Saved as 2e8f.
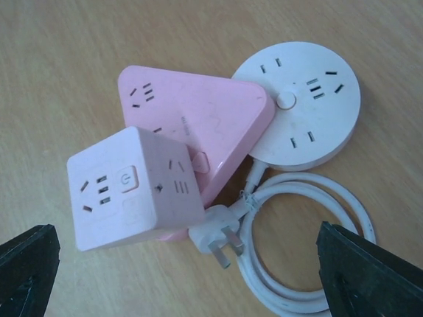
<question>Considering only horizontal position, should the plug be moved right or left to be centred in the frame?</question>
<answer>right</answer>
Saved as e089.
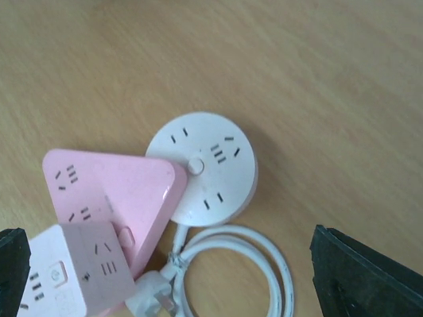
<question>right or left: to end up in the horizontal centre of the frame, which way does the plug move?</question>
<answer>right</answer>
